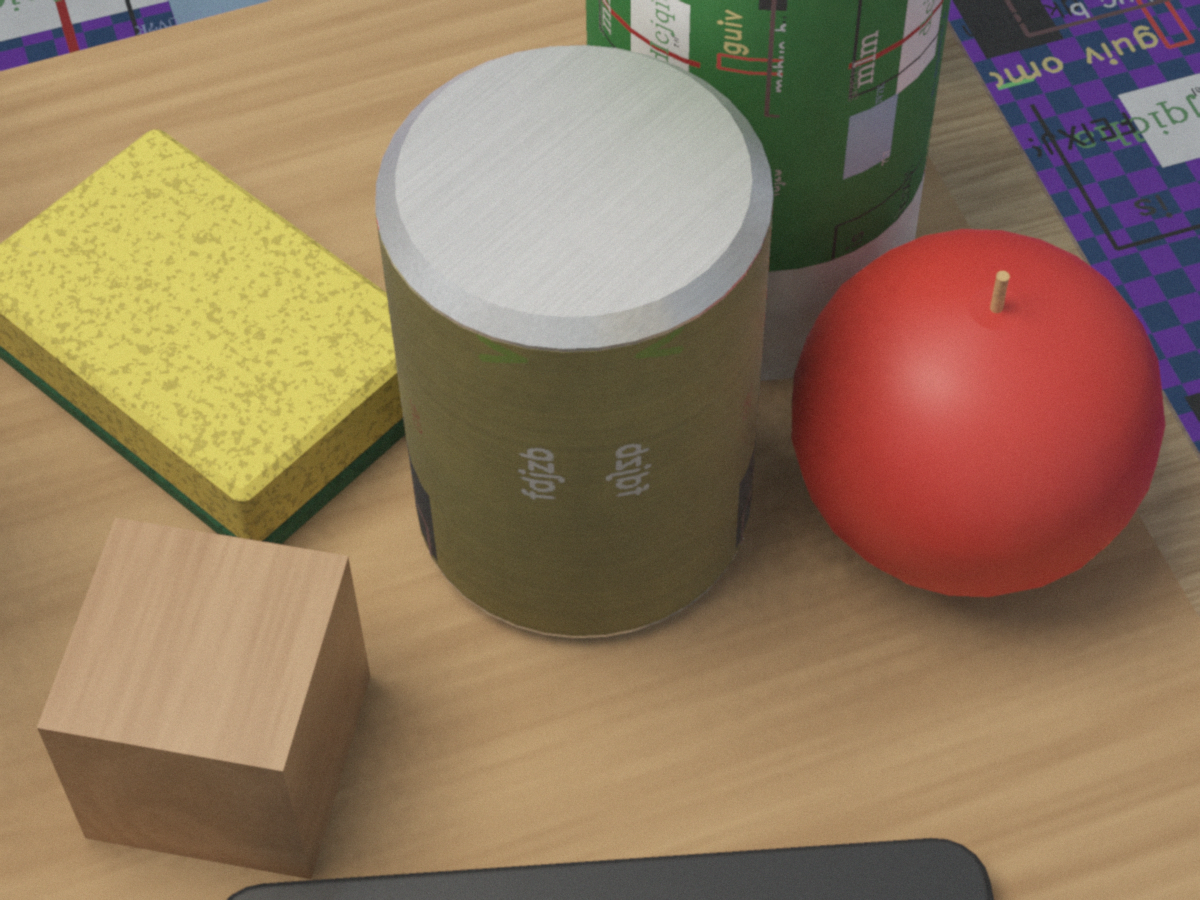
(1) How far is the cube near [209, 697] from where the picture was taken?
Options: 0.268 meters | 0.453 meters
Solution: 0.453 meters
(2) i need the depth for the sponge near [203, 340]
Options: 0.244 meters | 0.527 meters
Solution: 0.527 meters
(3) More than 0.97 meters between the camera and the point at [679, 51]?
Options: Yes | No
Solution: No
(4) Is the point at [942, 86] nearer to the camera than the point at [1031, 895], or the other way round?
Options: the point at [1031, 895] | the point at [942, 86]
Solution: the point at [1031, 895]
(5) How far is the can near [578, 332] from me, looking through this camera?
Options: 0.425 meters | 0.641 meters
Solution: 0.425 meters
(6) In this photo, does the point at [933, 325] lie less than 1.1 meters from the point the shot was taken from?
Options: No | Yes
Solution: Yes
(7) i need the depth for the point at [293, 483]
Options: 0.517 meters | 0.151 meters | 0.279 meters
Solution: 0.517 meters
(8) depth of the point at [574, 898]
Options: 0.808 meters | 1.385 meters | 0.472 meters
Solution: 0.472 meters
